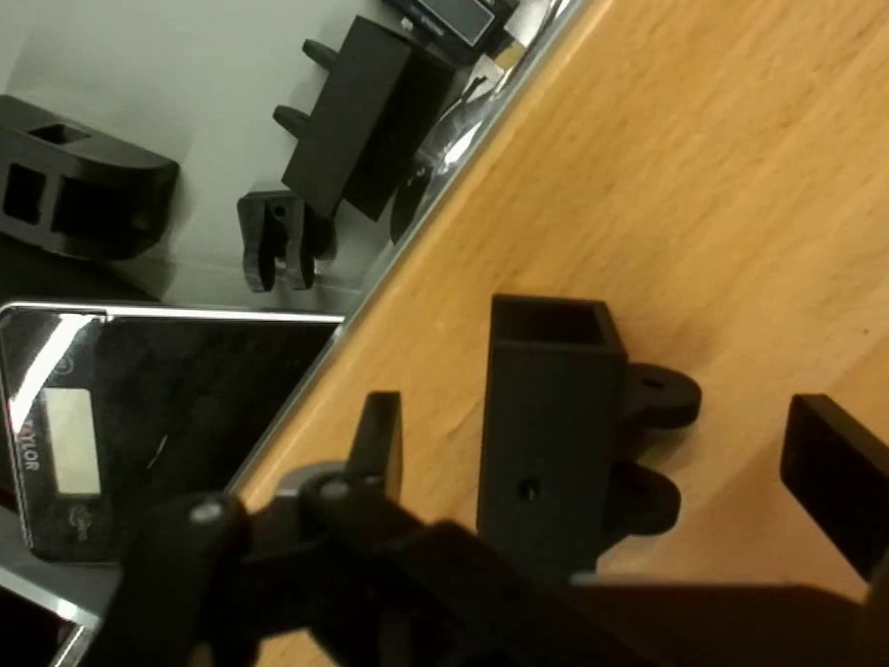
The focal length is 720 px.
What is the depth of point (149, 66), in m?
0.32
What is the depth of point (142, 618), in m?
0.09
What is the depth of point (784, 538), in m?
0.23
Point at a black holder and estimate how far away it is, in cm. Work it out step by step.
Location: (55, 184)
Endpoints: (22, 239), (69, 120)
Span in the image = sqrt((69 - 22)^2 + (239 - 120)^2) = 128 px
Actual span ≈ 5.8 cm
Distance = focal length * actual span / span in the image = 720 * 5.8 / 128 = 32.6 cm
